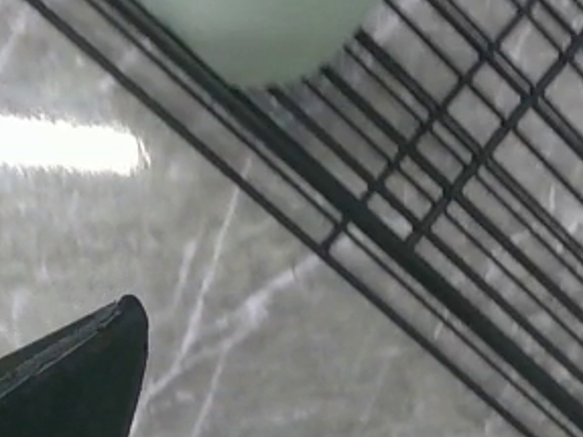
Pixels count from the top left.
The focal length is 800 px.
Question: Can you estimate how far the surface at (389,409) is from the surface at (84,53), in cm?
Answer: 23.7cm

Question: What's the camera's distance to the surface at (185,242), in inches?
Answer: 16.0in

